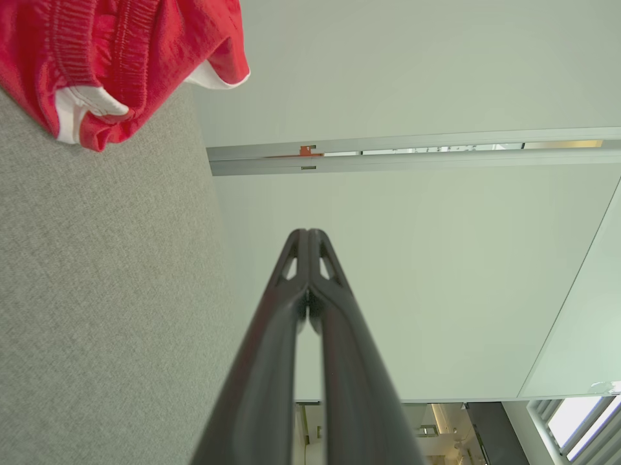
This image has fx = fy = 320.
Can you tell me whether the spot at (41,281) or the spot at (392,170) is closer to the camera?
The spot at (41,281).

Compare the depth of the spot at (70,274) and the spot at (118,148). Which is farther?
The spot at (118,148).

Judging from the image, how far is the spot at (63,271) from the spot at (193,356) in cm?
19.3 cm.

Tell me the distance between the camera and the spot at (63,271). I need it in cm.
17.0 cm.

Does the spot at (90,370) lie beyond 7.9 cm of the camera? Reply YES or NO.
YES.

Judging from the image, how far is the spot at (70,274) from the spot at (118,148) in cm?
9.4 cm.

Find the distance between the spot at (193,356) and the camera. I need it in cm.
32.9 cm.

